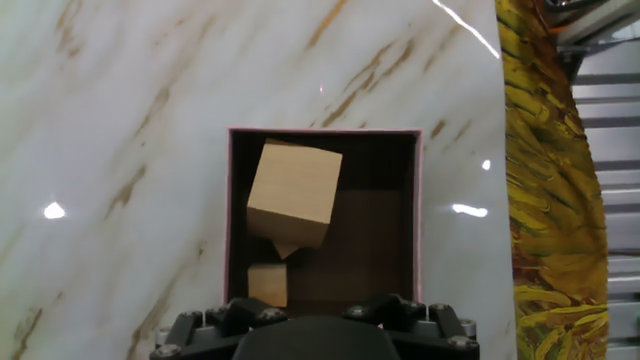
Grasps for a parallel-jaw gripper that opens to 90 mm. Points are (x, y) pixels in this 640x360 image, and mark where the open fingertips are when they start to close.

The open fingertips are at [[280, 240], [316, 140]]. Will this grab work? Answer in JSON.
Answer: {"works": false, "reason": "blocked"}

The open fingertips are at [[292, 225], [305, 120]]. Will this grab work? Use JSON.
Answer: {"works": false, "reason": "blocked"}

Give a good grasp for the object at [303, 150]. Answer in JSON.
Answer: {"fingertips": [[239, 195], [342, 218]]}

